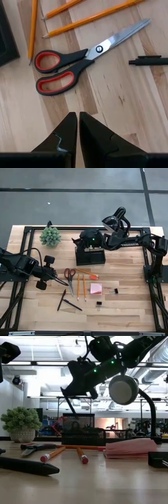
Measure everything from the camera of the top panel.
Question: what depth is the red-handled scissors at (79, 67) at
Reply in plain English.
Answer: 24.8 centimeters from the camera.

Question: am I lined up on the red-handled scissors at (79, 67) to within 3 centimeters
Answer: Yes.

